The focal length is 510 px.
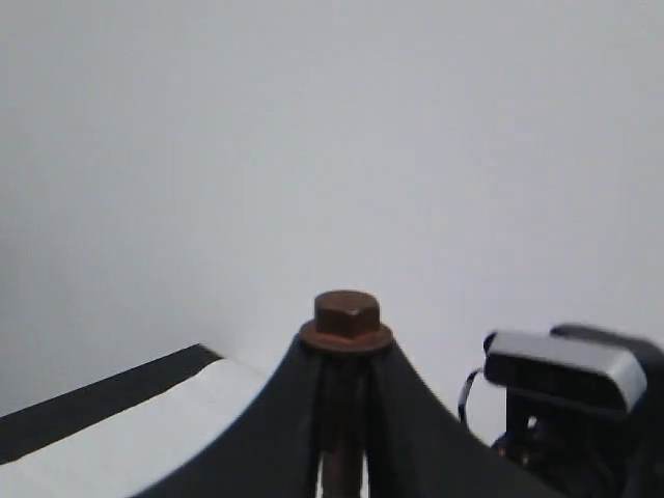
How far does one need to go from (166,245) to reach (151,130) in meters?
0.18

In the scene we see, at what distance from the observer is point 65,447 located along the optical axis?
53.1 cm

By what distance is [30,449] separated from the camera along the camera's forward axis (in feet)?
1.68

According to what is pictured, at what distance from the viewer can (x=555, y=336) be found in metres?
0.29

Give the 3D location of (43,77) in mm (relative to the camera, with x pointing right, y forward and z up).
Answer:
(-479, 855, 247)

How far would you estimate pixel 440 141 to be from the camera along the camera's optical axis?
24.05 inches

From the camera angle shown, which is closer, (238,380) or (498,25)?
(498,25)

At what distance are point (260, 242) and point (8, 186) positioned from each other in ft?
1.69

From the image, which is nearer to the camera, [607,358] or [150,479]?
[607,358]

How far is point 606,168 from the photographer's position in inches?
21.44

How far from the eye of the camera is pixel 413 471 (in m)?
0.07

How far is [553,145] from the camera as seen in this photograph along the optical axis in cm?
56.1

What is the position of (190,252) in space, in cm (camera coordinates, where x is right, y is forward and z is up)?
(-21.9, 78.8, -4.0)

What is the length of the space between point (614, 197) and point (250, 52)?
0.48 m

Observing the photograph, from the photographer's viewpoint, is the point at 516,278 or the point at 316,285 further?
the point at 316,285

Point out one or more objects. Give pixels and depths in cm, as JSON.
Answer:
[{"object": "bolt", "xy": [344, 316], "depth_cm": 10.3}]

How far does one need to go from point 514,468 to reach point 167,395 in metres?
0.68

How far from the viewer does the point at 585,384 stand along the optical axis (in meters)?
0.26
